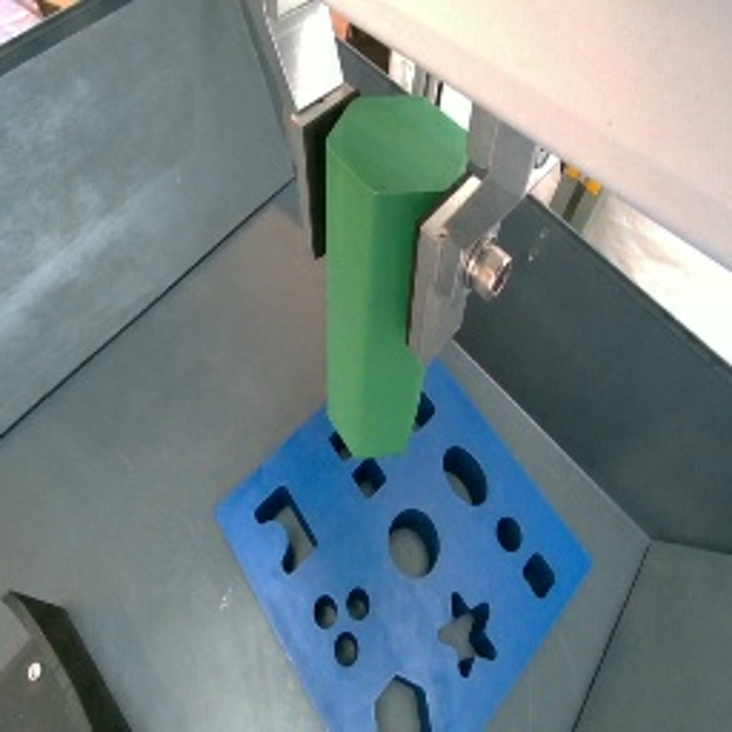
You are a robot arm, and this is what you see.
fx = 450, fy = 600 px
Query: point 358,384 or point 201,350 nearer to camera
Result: Point 358,384.
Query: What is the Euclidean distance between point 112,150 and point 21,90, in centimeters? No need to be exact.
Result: Approx. 8 cm.
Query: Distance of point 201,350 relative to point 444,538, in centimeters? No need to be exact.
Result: Approx. 29 cm.
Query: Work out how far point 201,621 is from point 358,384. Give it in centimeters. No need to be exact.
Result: Approx. 32 cm.
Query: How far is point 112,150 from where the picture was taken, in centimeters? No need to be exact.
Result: Approx. 47 cm.
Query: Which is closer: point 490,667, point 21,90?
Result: Point 490,667.
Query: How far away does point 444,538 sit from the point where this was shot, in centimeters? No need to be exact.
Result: Approx. 37 cm.
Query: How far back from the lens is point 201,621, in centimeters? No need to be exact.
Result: Approx. 39 cm.
